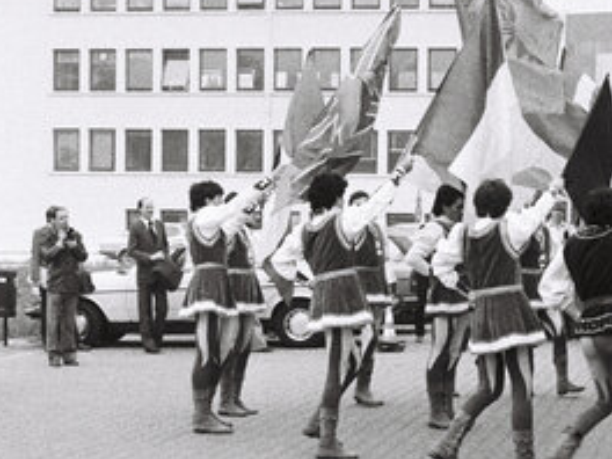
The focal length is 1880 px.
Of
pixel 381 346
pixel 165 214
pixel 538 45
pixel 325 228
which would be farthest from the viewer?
pixel 165 214

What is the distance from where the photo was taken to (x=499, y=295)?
11.5 m

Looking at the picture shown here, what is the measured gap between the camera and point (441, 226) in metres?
15.0

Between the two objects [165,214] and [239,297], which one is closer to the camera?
[239,297]

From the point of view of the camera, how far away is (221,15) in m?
66.8

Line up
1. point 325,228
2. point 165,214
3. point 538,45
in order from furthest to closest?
point 165,214 → point 538,45 → point 325,228

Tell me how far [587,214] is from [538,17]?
15.7 ft

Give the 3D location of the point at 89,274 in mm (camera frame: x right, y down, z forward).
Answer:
(-2737, 570, 23996)

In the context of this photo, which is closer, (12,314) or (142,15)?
(12,314)

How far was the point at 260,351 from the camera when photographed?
23221mm

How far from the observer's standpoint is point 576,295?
11226 millimetres

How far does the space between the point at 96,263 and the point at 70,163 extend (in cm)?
4426

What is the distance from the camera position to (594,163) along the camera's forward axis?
11456 mm

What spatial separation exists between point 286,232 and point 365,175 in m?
48.3

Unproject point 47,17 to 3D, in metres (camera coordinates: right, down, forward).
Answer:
(-9.31, -7.66, 68.33)

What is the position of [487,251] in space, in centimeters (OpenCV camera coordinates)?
(112, 14, 1158)

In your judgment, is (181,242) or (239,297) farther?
(181,242)

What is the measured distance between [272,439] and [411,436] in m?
1.03

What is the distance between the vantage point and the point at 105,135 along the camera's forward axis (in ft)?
225

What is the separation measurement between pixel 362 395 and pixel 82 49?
5299 centimetres

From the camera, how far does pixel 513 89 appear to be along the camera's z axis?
12964mm

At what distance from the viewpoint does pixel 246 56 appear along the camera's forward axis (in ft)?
219

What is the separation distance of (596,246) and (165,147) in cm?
5785
